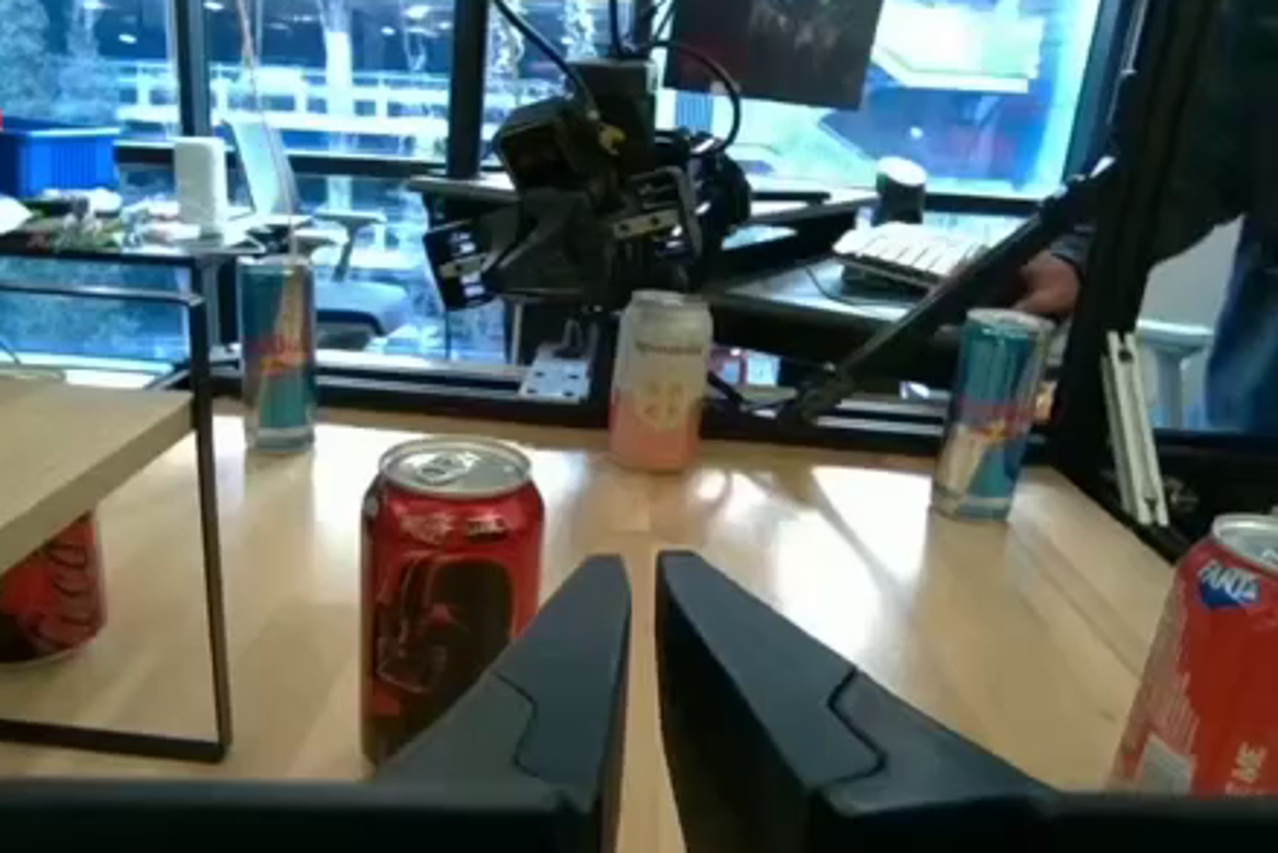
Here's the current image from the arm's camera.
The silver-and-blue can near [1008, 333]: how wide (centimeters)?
Close to 5.5 centimeters.
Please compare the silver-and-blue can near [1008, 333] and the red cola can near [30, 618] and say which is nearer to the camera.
Closer: the red cola can
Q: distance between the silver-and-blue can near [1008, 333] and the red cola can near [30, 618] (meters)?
They're about 0.570 meters apart.
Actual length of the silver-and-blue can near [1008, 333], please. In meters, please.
I make the silver-and-blue can near [1008, 333] about 0.139 meters.
